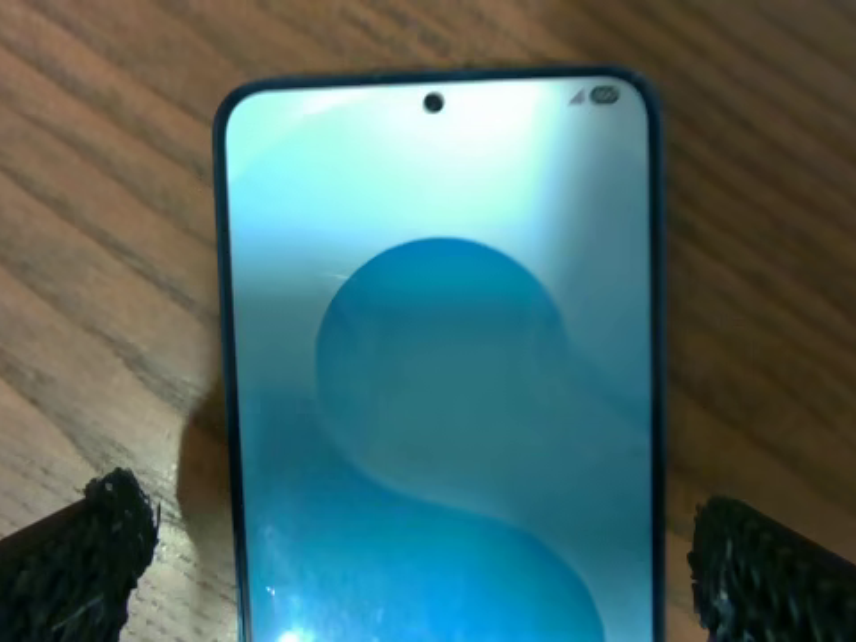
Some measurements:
Q: how far are the fingertips from the phone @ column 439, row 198? No need to be exact. Use a full sentence.
Answer:
The straight-line distance between the gripper tips and the phone is 5 cm.
